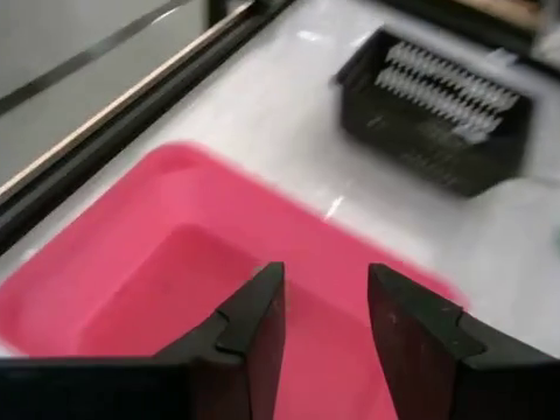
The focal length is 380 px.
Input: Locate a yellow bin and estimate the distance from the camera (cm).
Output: Not in this picture
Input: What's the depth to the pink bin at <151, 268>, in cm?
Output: 23.8
